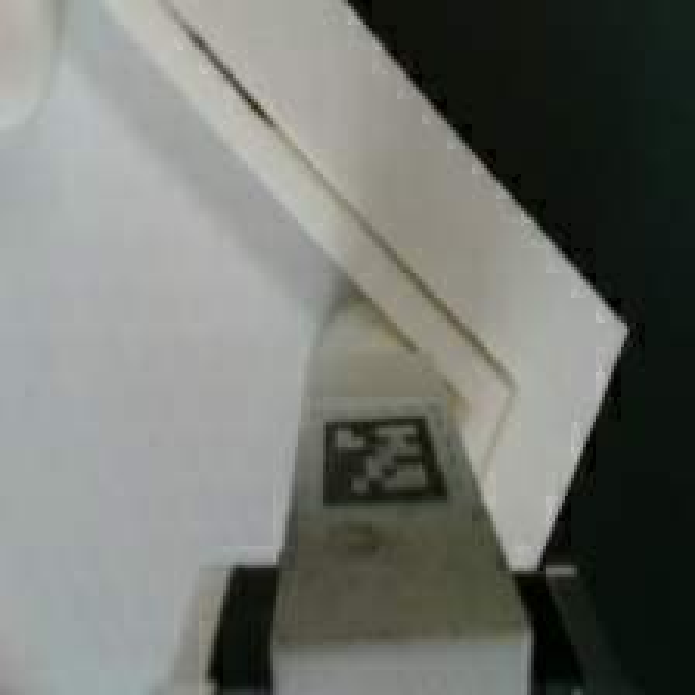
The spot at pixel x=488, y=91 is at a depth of 14 cm.
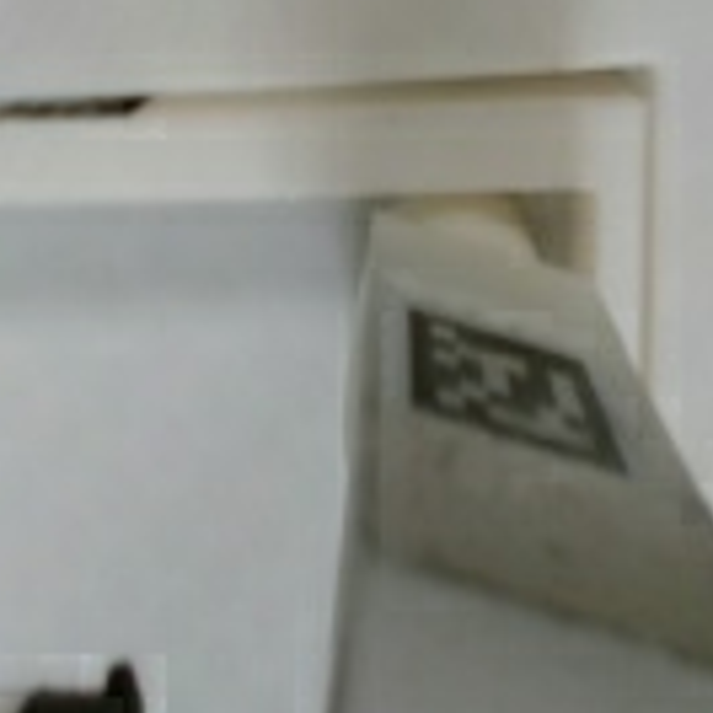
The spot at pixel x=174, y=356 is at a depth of 15 cm.
